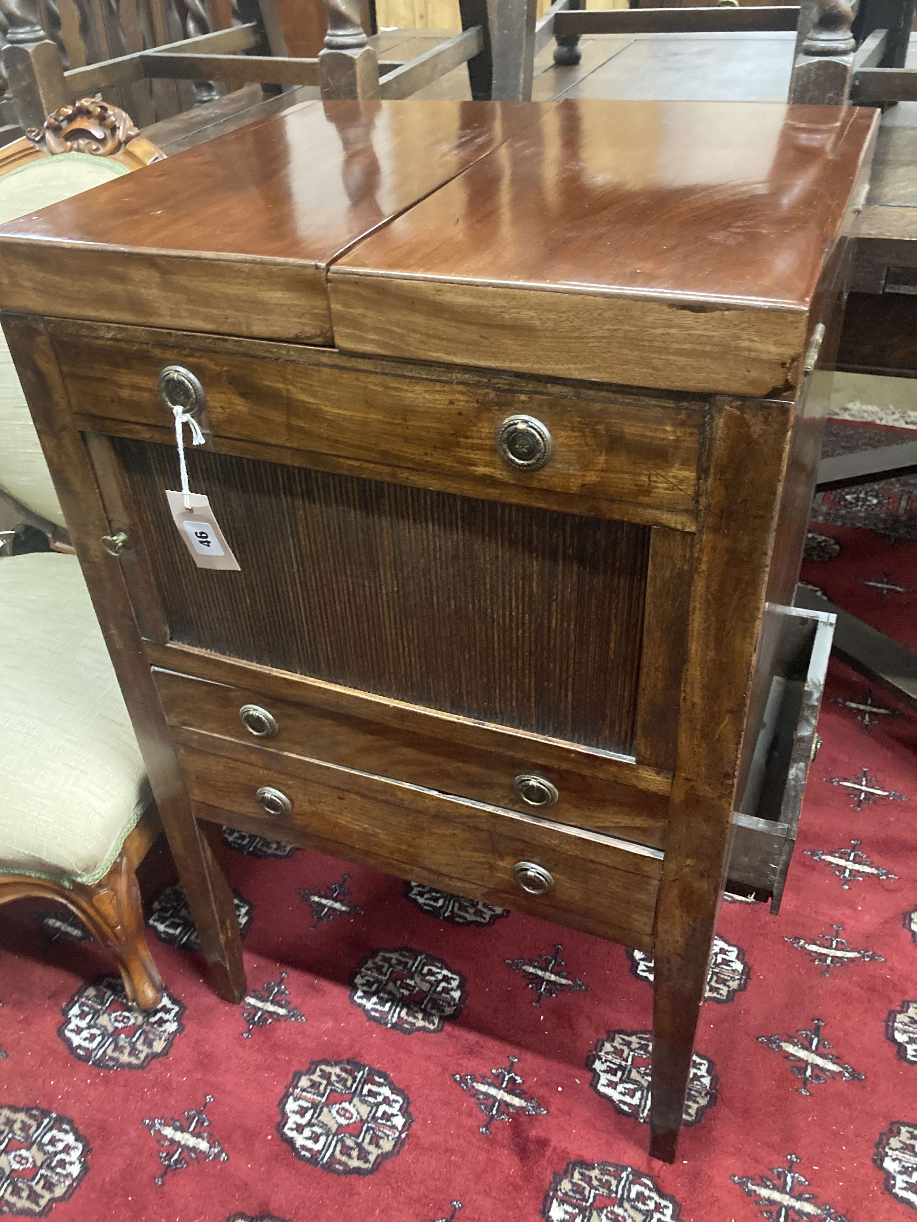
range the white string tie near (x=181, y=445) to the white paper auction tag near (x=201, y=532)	8.3 cm.
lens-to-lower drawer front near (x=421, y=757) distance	108.9 cm.
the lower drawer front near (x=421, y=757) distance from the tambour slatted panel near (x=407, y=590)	15.4 cm.
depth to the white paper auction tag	103.1 cm.
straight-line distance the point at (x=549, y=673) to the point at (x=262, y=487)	24.9 cm.
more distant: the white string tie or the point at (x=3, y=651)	The point at (x=3, y=651).
